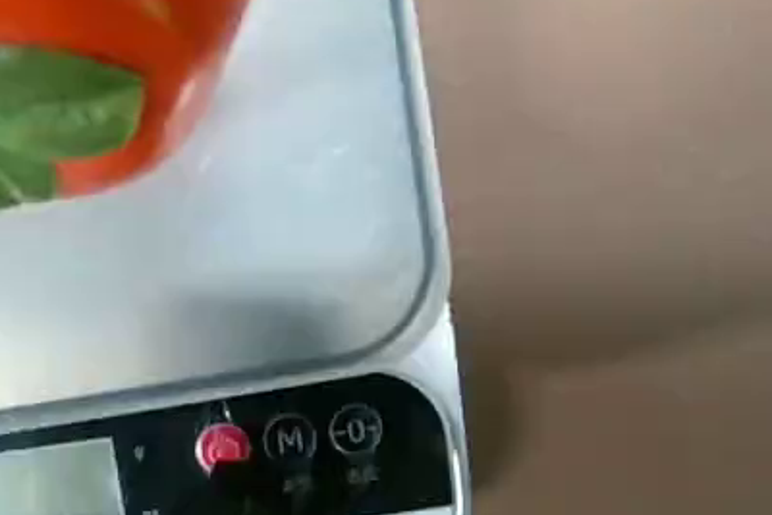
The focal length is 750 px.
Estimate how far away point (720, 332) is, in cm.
18.6
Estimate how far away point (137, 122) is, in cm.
9.0
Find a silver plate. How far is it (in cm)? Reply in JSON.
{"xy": [276, 257], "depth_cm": 14.9}
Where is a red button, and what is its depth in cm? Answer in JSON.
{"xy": [220, 442], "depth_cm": 16.5}
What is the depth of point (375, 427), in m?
0.167
